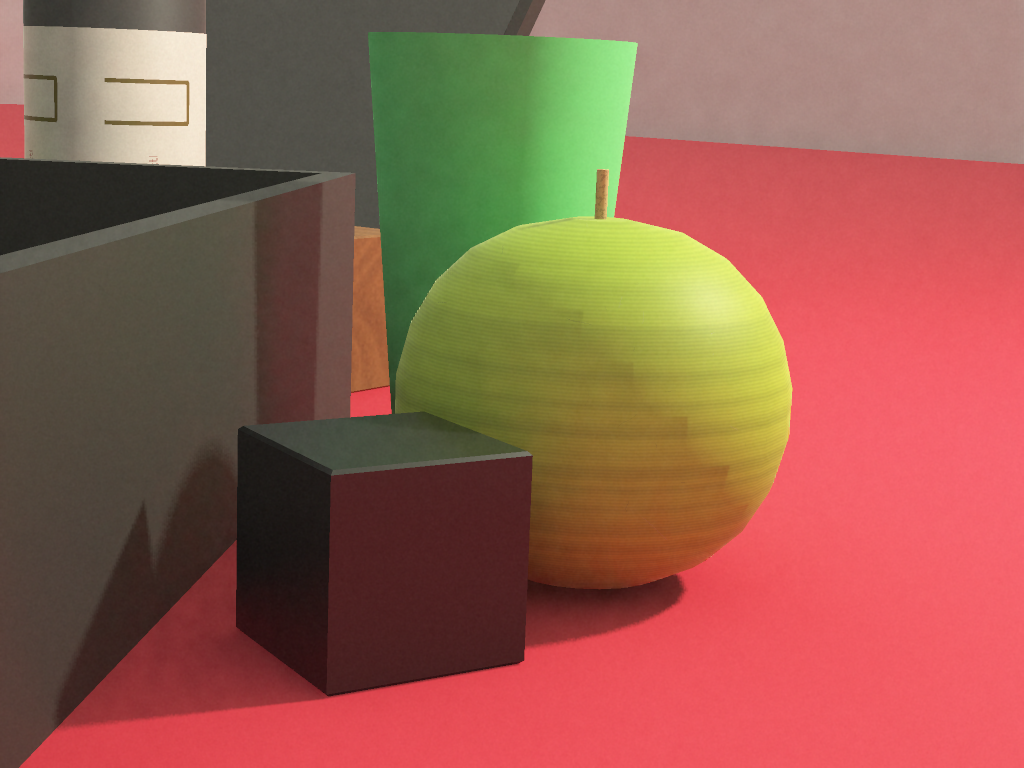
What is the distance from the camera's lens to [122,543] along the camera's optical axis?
29.8 centimetres

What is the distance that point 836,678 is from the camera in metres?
0.31

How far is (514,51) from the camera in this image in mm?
382

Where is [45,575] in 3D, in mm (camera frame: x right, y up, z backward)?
(-72, -30, -261)

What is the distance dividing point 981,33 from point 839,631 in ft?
8.39

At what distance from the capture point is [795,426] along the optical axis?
20.98 inches

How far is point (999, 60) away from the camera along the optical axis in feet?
8.86

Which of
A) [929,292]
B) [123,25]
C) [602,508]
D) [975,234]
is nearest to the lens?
[602,508]

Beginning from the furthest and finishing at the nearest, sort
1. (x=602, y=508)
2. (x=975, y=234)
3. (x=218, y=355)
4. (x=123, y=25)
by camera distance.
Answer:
(x=975, y=234), (x=123, y=25), (x=218, y=355), (x=602, y=508)

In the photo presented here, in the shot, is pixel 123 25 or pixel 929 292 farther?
pixel 929 292

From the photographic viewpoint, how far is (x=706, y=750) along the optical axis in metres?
0.27

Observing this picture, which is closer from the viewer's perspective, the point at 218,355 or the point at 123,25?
the point at 218,355

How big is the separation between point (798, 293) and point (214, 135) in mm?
365

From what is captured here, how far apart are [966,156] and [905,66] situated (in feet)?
0.63

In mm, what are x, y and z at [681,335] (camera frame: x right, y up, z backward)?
(32, 9, -321)

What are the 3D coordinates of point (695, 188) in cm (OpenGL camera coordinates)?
(18.7, 20.0, -172.9)

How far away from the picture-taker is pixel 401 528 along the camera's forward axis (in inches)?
11.36

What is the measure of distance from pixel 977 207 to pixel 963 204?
0.04m

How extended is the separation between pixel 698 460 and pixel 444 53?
0.12 meters

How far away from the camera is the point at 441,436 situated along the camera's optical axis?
12.20 inches

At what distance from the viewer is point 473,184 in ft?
1.28

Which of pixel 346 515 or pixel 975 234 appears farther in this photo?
pixel 975 234

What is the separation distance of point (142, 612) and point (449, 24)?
64.7cm
